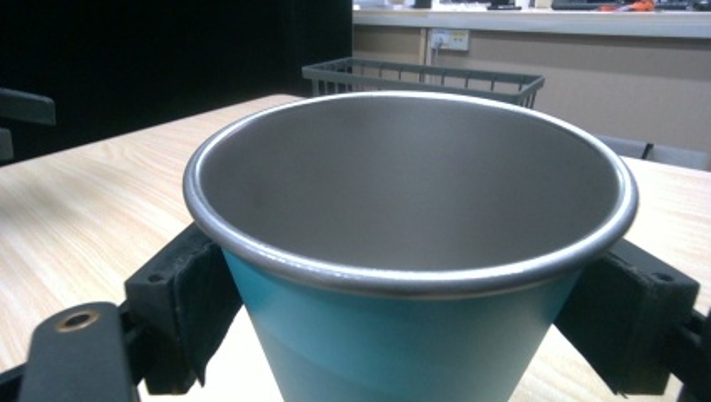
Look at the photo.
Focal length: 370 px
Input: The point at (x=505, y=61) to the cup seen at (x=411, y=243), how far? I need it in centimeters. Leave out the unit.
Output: 156.9
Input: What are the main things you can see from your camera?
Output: a cup, gripper fingers, a table, a basket and a wall socket
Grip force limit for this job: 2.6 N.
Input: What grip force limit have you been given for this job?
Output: 2.6 N
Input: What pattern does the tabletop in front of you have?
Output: light wood grain
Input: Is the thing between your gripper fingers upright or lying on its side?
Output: It is upright, with its open top facing up.
